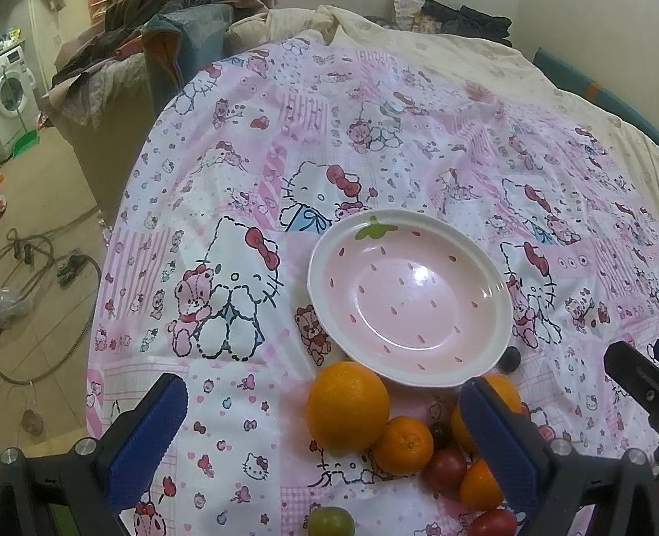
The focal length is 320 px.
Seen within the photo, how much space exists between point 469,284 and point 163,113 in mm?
433

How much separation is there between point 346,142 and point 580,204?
401 millimetres

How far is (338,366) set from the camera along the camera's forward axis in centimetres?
20.1

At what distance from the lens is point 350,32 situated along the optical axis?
760 millimetres

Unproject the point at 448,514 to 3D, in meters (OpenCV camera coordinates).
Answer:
(0.088, 0.175, 0.169)

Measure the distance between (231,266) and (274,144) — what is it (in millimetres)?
228

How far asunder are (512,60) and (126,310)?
148.9cm

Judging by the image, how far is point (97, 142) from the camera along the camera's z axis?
0.61m

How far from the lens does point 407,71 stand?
0.68 meters

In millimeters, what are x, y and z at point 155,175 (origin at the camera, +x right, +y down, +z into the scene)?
(-211, -115, 341)

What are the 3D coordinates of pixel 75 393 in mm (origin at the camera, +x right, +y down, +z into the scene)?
(-676, 324, 609)

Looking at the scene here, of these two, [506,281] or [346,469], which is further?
[506,281]

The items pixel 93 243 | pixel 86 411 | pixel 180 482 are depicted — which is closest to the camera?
pixel 180 482

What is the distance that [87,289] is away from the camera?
31.38 inches

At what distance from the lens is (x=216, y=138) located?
393 mm

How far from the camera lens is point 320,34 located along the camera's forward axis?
751 mm

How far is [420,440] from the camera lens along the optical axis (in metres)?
0.19

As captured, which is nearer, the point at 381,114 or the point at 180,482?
the point at 180,482

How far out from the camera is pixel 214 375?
0.21 m

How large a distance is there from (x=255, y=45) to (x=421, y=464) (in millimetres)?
913

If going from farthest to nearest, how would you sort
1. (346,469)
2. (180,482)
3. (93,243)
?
(93,243), (346,469), (180,482)

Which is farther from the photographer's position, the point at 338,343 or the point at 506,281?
the point at 506,281

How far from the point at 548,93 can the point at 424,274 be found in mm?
1093
